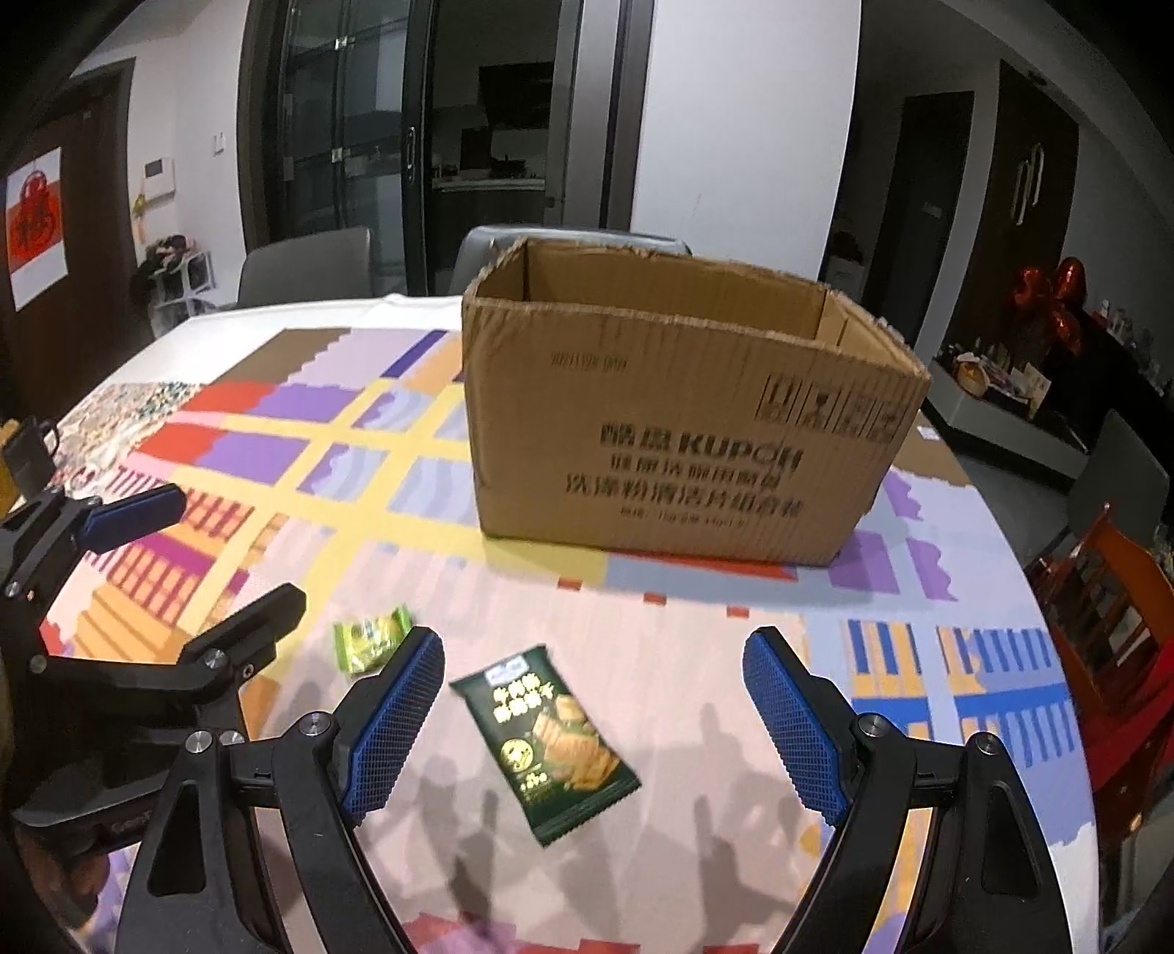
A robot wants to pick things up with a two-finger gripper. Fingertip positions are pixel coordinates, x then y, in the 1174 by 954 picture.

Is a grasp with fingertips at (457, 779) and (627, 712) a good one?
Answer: Yes

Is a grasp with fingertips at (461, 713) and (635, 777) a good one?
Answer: No

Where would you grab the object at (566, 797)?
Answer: [[471, 768], [599, 699]]

